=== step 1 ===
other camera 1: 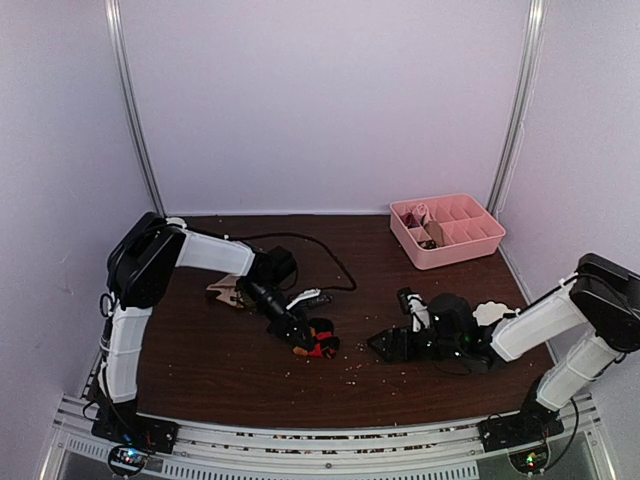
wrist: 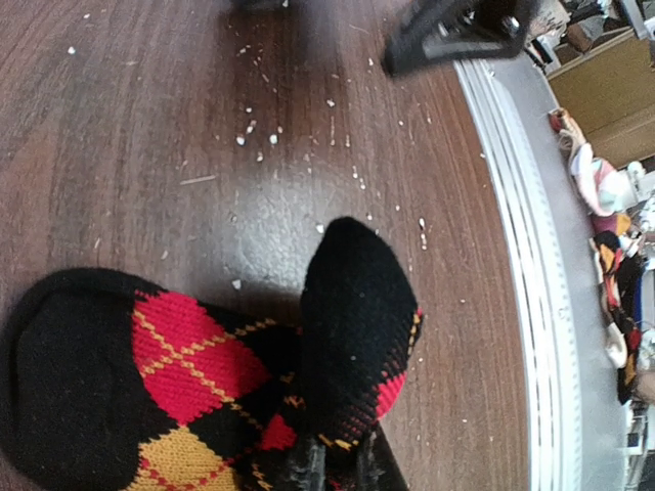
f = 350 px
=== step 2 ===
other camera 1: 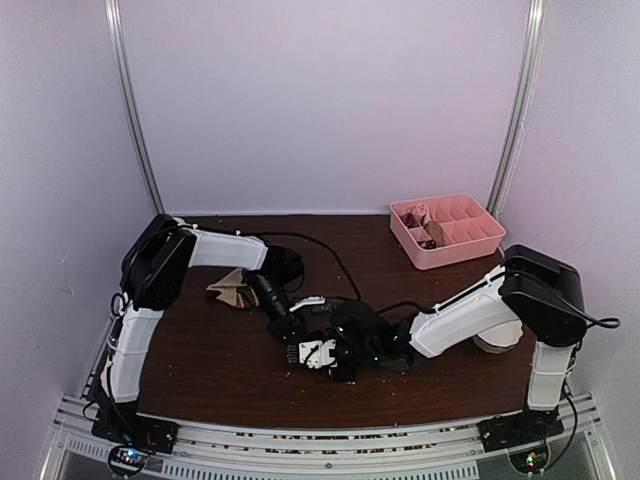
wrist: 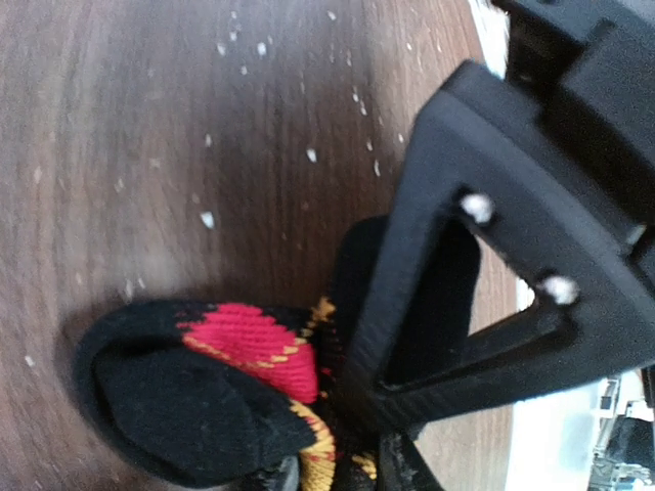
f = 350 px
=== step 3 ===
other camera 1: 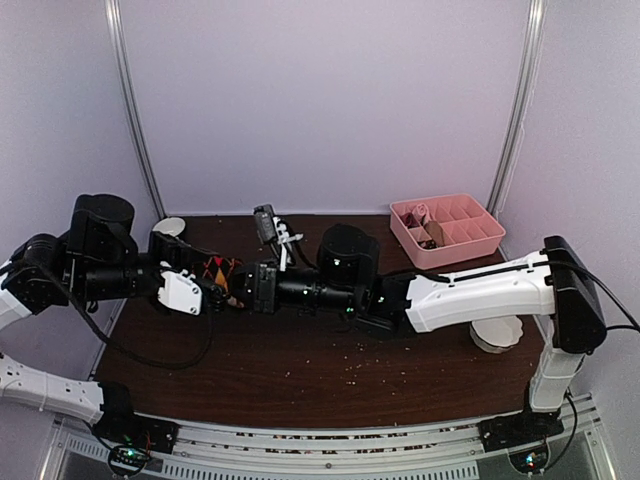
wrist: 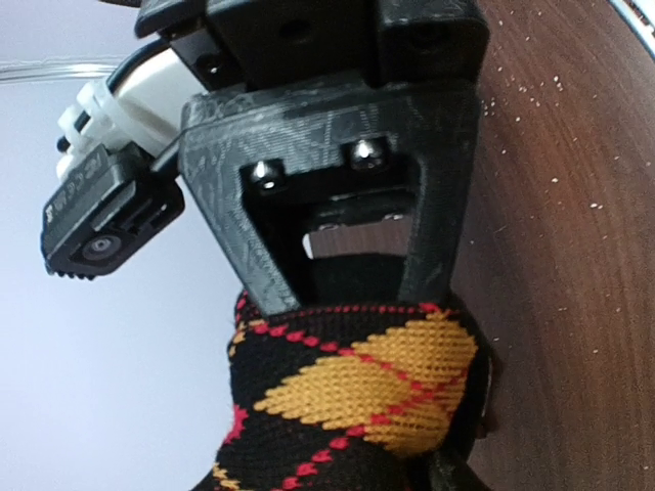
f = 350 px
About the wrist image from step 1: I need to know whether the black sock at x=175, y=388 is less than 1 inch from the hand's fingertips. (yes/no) no
